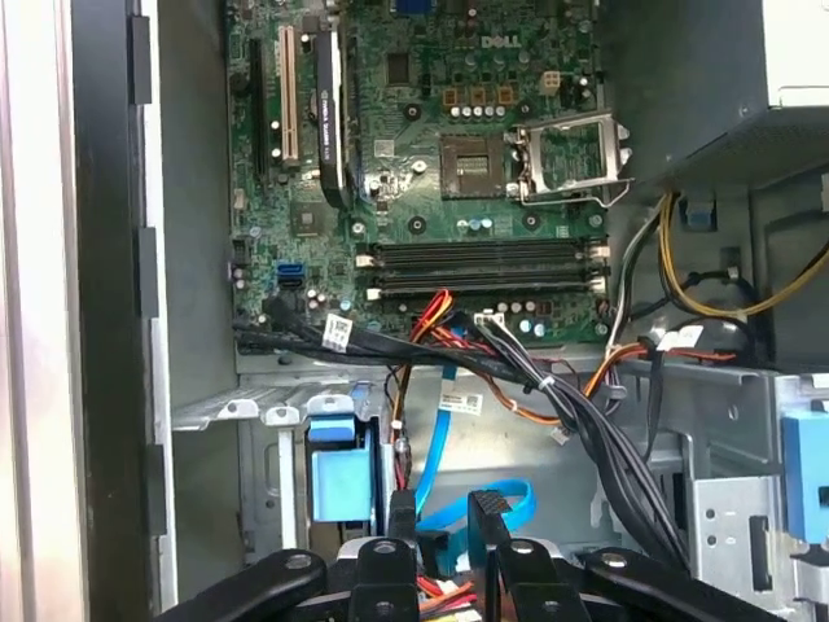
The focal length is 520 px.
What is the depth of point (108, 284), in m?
0.174
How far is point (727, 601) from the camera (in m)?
0.094
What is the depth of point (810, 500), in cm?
18.4
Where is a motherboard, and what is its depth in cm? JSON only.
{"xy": [421, 143], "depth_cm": 33.8}
